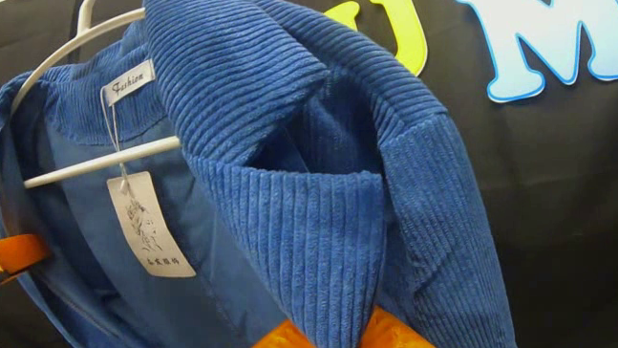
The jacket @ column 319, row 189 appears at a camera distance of 9.9 centimeters.
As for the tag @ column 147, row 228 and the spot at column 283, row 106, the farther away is the tag @ column 147, row 228.
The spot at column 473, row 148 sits 56.1 centimeters from the camera.
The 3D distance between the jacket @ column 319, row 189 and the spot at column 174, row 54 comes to 8.5 centimeters.
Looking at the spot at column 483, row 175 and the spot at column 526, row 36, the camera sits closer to the spot at column 526, row 36.
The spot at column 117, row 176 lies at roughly 18.3 centimeters from the camera.
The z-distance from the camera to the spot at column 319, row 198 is 9.9 centimeters.
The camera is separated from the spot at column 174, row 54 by 10.8 centimeters.
